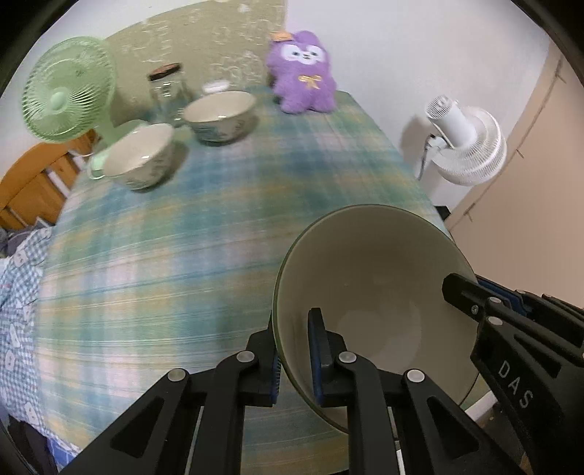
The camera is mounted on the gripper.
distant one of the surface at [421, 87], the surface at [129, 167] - The surface at [421, 87]
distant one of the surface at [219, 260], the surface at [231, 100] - The surface at [231, 100]
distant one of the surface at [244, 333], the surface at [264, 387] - The surface at [244, 333]
